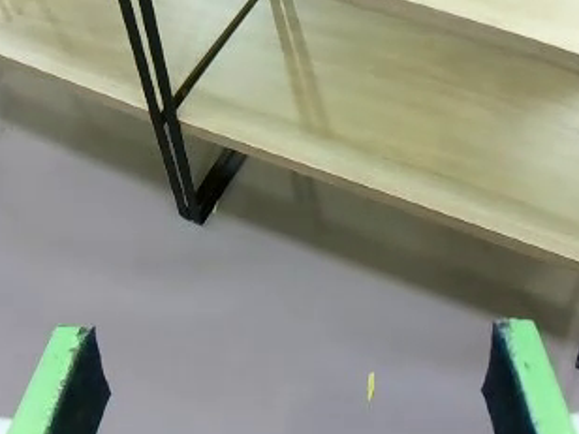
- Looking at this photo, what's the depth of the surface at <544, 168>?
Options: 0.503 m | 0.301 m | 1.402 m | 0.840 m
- 0.503 m
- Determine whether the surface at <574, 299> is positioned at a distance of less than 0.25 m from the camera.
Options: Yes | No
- No
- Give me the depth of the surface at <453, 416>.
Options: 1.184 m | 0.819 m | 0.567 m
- 0.567 m
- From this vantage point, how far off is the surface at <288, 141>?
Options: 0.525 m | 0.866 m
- 0.525 m
